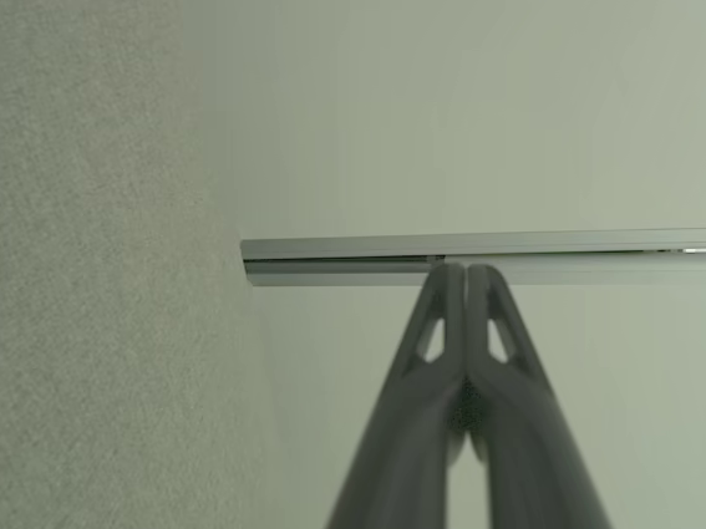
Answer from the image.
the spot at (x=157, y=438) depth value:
31.9 centimeters
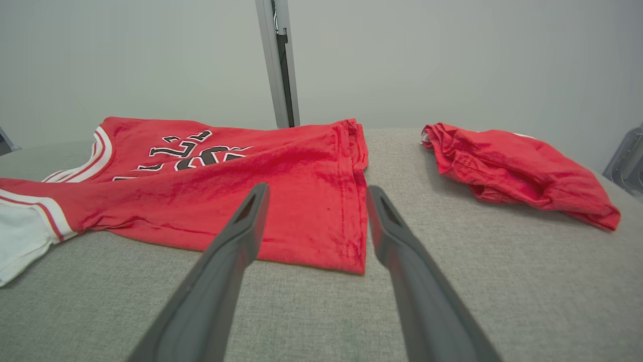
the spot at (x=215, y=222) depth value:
22.3 centimeters
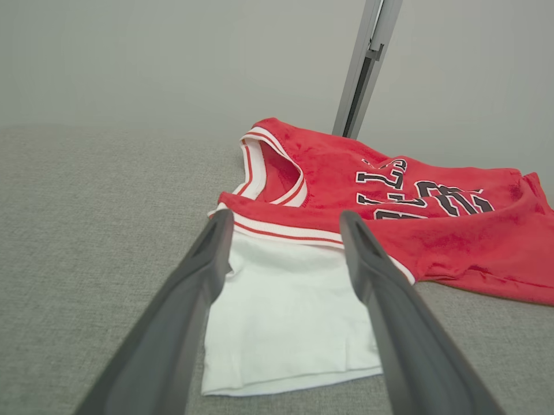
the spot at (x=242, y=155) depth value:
37.4 centimeters
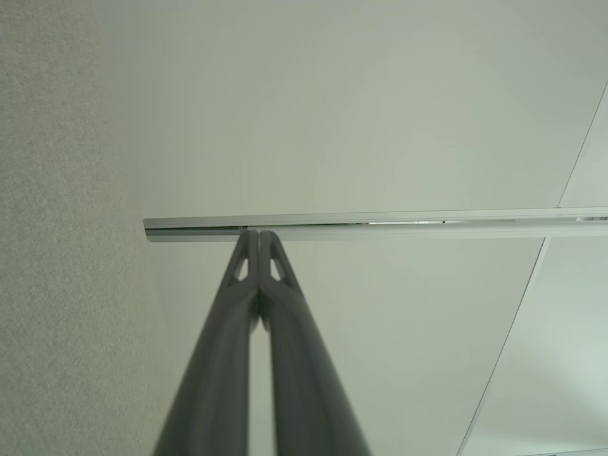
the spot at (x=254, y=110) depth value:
63.0 centimeters
